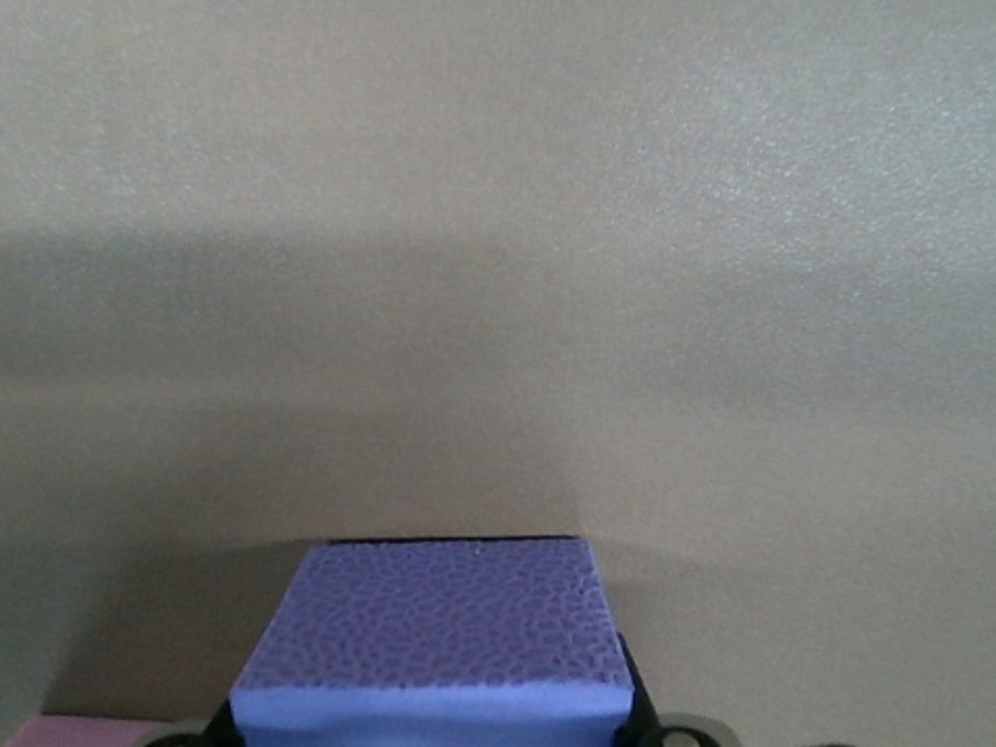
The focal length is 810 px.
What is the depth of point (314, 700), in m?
0.116
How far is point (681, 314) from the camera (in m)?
0.169
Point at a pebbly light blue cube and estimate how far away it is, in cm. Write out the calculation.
Location: (432, 696)
Endpoints: (233, 704), (629, 704)
Size in the image = 629 - 233 = 396 px
Physical size ≈ 5.9 cm
Distance = focal length · physical size / size in the image = 810 · 5.9 / 396 = 12.1 cm
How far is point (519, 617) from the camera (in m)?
0.137
